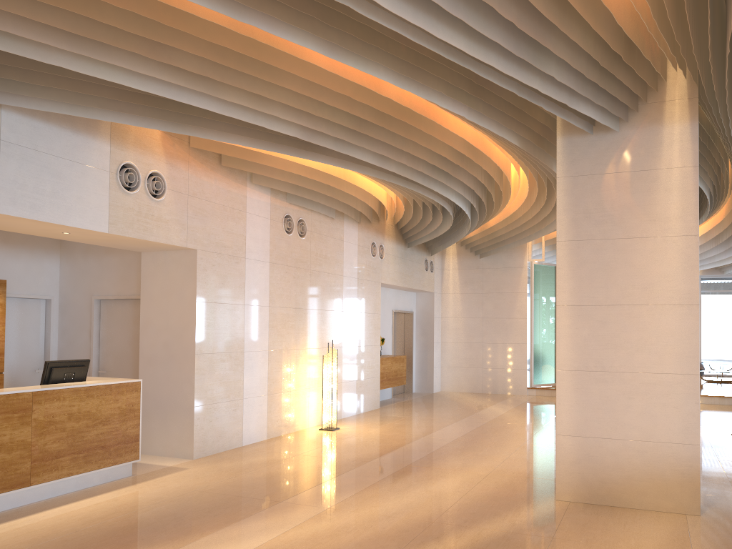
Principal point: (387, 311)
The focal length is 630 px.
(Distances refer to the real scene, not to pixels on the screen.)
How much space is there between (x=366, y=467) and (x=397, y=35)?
4.78 meters

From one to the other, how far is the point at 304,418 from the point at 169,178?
4526 mm

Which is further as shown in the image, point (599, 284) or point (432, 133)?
point (432, 133)

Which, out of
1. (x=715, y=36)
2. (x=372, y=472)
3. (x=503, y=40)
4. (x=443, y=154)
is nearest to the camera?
(x=503, y=40)

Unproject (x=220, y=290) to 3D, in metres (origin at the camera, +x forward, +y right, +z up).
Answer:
(8.31, -2.19, 0.27)

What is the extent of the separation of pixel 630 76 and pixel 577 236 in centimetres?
147

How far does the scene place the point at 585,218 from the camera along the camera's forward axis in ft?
19.9

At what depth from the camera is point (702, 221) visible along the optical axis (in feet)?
35.4

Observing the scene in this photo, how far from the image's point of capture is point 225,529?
5122 millimetres

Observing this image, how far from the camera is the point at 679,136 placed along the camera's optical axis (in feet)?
19.0

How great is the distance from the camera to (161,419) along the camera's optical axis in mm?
8017

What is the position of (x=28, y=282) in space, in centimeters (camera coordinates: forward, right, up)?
(862, -488, 39)

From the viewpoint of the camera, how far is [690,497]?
5649mm

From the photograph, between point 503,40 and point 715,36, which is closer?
point 503,40

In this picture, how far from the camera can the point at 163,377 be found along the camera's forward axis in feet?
26.3

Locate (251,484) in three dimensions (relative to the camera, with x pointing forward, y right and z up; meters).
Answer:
(6.61, -1.42, -1.81)

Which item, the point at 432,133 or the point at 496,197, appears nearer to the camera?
the point at 432,133

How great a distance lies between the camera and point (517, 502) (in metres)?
6.00

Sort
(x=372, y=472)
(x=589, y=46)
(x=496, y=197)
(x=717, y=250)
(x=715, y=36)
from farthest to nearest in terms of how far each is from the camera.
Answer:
(x=717, y=250) > (x=496, y=197) > (x=372, y=472) > (x=715, y=36) > (x=589, y=46)

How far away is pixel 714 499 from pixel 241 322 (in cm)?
603

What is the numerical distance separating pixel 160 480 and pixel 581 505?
170 inches

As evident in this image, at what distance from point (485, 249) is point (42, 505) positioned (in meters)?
12.0

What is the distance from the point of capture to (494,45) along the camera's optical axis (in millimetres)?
4511
